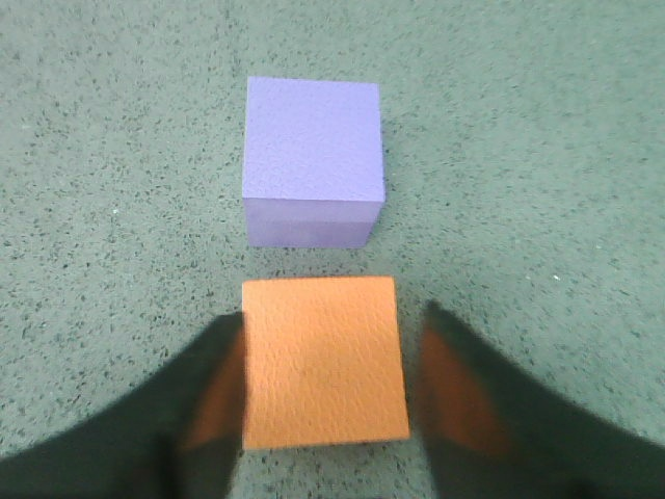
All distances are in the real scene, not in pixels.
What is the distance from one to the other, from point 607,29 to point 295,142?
0.802ft

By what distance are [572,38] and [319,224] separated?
0.721ft

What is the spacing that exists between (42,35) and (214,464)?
294 millimetres

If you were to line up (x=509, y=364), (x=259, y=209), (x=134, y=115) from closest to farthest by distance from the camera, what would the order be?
(x=509, y=364) → (x=259, y=209) → (x=134, y=115)

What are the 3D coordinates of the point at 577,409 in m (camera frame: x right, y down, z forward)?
(0.034, 0.025, 0.072)

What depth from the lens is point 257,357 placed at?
103 millimetres

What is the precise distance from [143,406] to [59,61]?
0.268 meters

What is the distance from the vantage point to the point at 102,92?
27.8 cm

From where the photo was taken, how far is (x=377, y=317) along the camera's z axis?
0.187 meters

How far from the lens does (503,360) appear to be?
0.088 m

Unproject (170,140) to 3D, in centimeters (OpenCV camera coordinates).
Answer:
(-8.6, -4.6, 27.2)

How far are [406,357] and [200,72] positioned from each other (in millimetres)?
190

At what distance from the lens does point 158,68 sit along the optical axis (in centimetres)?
28.7

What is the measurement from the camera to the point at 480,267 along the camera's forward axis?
26.4cm

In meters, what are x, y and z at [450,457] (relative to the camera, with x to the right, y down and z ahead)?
(0.019, 0.036, 0.082)

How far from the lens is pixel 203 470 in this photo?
0.067 meters

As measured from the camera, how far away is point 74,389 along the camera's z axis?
0.735 ft

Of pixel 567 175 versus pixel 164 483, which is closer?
pixel 164 483

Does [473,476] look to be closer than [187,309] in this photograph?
Yes

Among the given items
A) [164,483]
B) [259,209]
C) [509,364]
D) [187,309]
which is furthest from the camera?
[187,309]

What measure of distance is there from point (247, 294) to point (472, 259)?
5.11 inches

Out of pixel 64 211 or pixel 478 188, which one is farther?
pixel 478 188

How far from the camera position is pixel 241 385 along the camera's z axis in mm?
91
